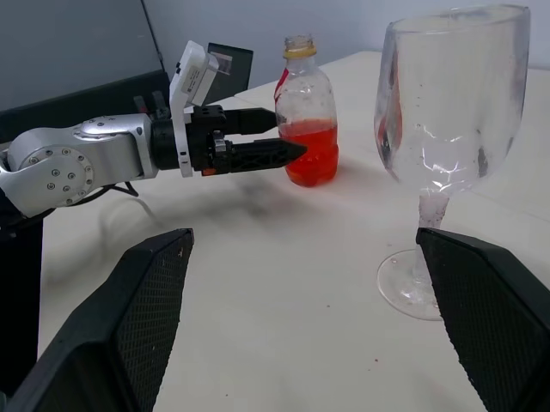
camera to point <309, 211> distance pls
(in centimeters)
approx. 33.5cm
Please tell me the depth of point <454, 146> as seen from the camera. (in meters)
approx. 0.151m
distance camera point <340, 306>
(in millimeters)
approx. 240mm
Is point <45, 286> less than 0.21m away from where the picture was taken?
no
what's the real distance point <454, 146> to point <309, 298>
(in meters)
approx. 0.148m
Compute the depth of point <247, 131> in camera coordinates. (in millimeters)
approx. 372mm
